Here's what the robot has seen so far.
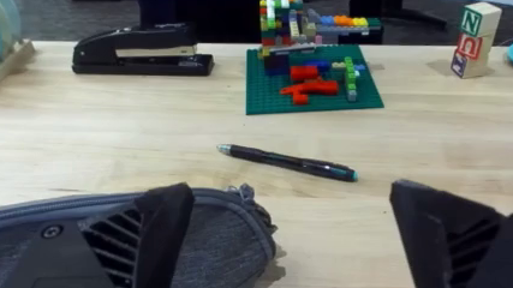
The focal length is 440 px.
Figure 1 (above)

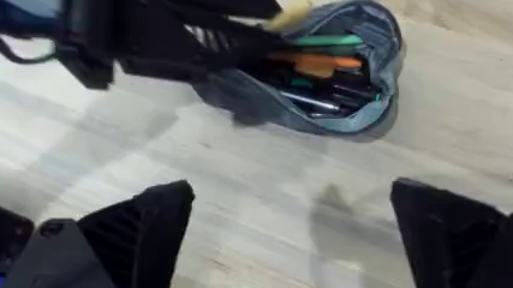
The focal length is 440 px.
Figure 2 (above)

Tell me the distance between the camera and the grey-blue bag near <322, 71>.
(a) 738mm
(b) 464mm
(b) 464mm
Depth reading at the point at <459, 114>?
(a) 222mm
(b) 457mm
(b) 457mm
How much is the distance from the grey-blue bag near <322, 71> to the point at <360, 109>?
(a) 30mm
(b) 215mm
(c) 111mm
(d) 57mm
(d) 57mm
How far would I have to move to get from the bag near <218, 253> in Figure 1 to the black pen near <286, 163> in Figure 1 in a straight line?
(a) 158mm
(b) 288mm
(a) 158mm
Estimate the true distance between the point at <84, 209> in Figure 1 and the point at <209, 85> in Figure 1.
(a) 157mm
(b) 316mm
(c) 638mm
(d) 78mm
(b) 316mm
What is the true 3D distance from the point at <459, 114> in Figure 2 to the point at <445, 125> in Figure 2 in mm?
19mm
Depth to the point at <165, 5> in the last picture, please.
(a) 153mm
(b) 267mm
(b) 267mm
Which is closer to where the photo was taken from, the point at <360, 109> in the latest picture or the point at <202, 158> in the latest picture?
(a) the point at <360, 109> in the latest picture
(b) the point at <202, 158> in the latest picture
(a) the point at <360, 109> in the latest picture
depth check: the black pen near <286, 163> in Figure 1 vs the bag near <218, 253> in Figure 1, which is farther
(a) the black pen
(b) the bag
(a) the black pen
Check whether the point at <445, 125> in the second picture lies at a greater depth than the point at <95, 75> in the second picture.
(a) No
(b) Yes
(b) Yes
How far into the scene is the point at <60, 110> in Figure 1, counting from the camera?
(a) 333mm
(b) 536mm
(b) 536mm
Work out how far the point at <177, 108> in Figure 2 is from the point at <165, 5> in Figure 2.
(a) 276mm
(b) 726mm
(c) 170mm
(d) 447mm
(a) 276mm
